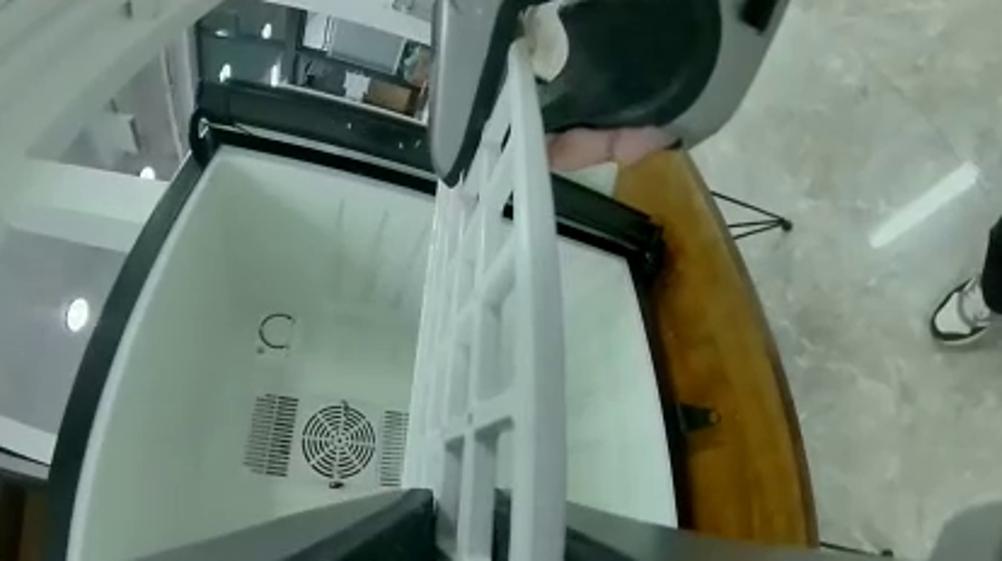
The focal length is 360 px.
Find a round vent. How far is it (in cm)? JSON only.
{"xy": [335, 441], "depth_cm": 39.9}
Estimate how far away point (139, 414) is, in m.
0.188
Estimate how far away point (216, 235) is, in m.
0.288
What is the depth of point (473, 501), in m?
0.094
